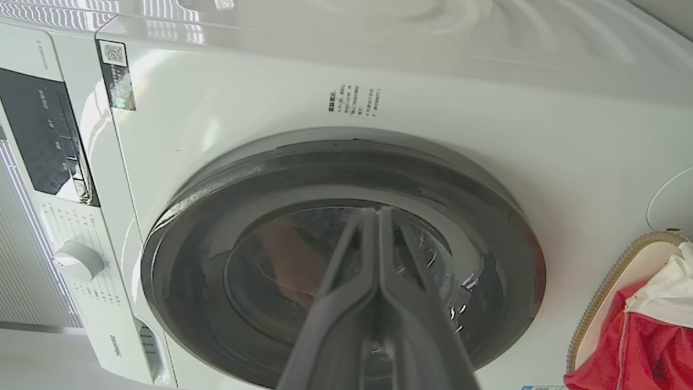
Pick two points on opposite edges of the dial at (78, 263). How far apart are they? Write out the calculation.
Physical size ~ 5.1 cm
Edge pixels: (62, 246), (92, 279)
Size in pixels = sqrt((92 - 62)**2 + (279 - 246)**2) = 45 px
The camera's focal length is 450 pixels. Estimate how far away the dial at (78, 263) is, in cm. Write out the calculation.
Distance from the camera = focal length * physical size / size in pixels = 450 * 5.1 / 45 = 51.0 cm
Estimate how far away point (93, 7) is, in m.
0.416
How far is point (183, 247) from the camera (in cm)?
47.4
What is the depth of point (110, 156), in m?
0.440
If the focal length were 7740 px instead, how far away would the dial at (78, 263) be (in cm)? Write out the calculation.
Distance from the camera = focal length * physical size / size in pixels = 7740 * 5.1 / 45 = 877.2 cm
